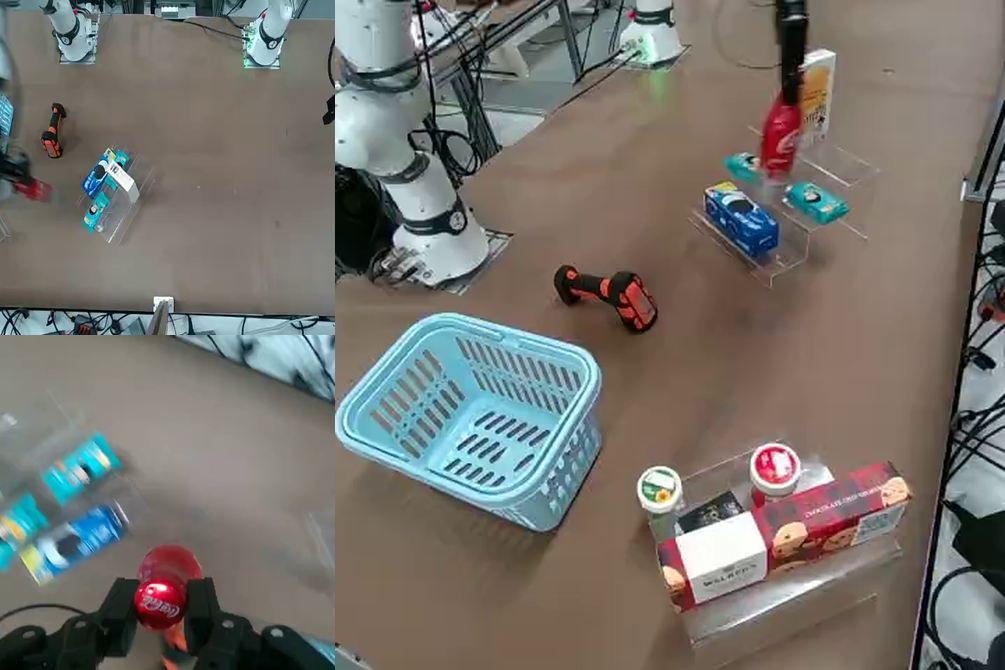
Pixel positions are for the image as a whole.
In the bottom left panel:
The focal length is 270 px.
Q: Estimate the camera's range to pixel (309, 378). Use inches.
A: In camera coordinates, pixel (309, 378) has a depth of 20.2 inches.
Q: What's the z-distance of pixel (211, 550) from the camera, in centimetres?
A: In this image, the depth of pixel (211, 550) is roughly 56.1 centimetres.
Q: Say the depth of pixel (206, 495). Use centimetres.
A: From the viewpoint of this photo, pixel (206, 495) is 55.0 centimetres away.
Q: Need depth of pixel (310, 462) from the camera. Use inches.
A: The camera is separated from pixel (310, 462) by 20.9 inches.
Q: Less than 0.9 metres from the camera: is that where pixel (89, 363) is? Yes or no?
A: Yes.
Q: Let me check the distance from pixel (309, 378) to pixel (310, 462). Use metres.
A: The Euclidean distance from pixel (309, 378) to pixel (310, 462) measures 0.163 metres.
